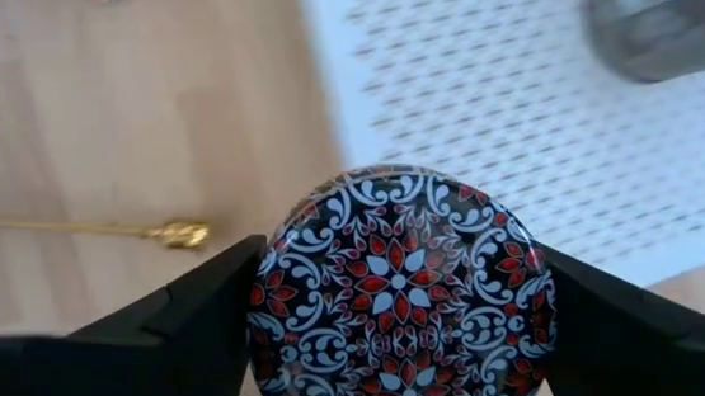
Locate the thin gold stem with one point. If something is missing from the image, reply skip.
(76, 227)
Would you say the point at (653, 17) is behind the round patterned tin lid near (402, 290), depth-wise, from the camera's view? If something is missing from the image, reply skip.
yes
